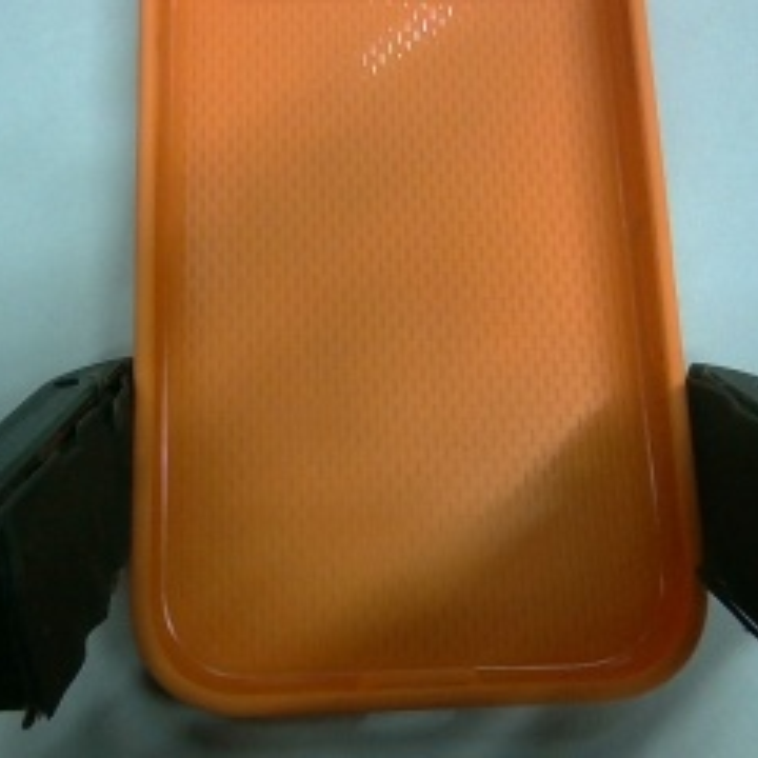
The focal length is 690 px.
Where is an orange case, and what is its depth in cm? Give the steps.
Pixel: (415, 522)
Edges: (137, 356), (680, 356)
Size in pixels = 680 − 137 = 543 px
Actual size ≈ 7.0 cm
Distance from the camera = focal length × actual size / size in pixels = 690 × 7.0 / 543 = 8.9 cm
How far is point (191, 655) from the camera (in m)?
0.086
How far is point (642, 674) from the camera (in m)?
0.084
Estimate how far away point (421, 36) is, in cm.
10.0
